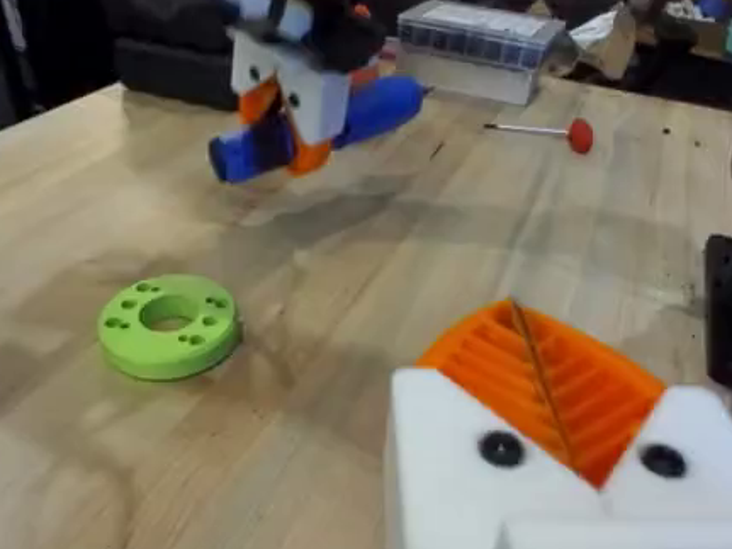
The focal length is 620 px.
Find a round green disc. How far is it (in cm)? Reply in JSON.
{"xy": [170, 322], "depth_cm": 42.3}
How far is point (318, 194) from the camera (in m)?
0.586
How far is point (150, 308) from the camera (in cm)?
41.5
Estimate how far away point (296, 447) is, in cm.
35.1
